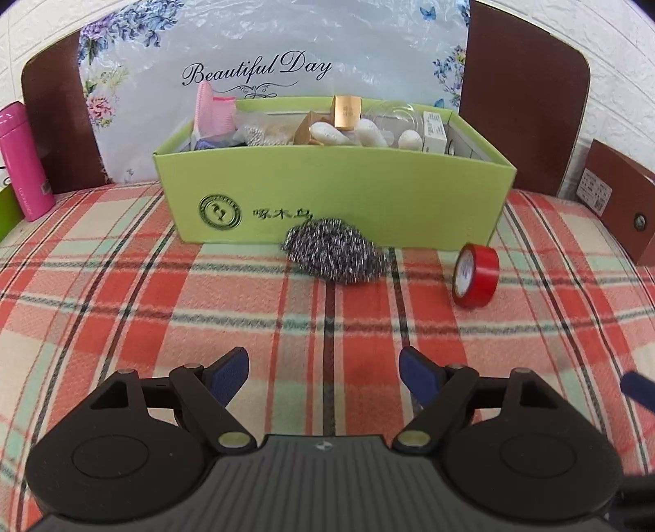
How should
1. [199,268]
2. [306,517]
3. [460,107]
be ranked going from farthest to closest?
[460,107] → [199,268] → [306,517]

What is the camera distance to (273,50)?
0.26 metres

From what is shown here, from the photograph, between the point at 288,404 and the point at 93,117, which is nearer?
the point at 288,404

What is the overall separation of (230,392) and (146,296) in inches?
5.67

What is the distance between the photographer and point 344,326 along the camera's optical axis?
0.655 ft

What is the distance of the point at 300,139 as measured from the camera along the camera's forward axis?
0.799 feet

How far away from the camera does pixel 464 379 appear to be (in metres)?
0.09

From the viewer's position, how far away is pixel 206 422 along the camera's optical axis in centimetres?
6.6

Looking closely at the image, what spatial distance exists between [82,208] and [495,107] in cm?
55.8

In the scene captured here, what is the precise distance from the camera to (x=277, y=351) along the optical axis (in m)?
0.18

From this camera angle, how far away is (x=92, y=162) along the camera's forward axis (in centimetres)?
33.9

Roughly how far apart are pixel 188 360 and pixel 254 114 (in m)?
0.28

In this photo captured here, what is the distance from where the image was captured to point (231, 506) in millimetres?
40

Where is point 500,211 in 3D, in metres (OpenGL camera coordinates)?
(0.148, 0.054, -0.219)

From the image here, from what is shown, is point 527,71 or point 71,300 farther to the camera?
point 527,71

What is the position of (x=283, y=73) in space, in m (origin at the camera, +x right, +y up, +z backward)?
(-0.043, 0.226, -0.281)

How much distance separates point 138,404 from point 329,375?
0.12 m
